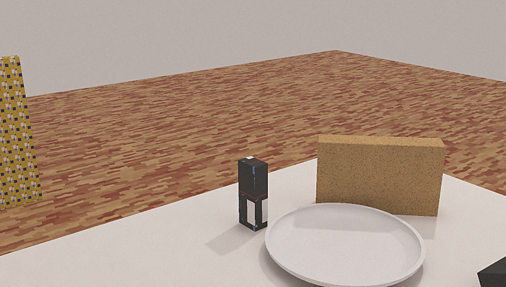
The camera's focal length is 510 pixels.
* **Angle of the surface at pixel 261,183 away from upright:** 0°
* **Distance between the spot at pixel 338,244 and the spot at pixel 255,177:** 118 mm
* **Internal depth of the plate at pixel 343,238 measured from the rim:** 13 mm
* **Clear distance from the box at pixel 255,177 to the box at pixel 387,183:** 74 mm
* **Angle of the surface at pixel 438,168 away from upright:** 0°
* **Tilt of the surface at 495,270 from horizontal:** 27°
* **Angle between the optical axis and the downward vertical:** 70°
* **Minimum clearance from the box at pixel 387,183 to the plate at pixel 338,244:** 8 mm
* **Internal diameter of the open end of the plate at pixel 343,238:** 162 mm
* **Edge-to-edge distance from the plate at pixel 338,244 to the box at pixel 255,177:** 13 mm
